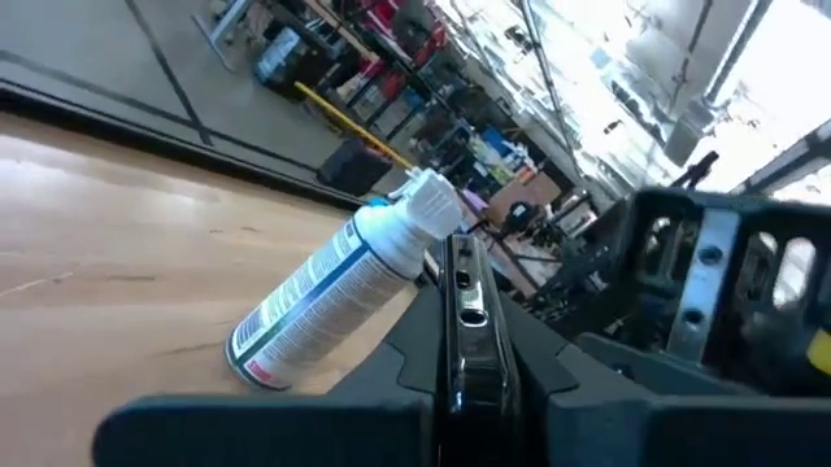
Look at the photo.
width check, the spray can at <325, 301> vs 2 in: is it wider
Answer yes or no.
Yes

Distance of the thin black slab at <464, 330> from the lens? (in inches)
From the viewpoint of this photo, the thin black slab at <464, 330> is 3 in away.

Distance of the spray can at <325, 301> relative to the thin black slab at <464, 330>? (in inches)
A string stretched from the thin black slab at <464, 330> to the spray can at <325, 301> would measure 9 in.

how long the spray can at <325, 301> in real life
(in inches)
Measured along its longest side, the spray can at <325, 301> is about 9 in.

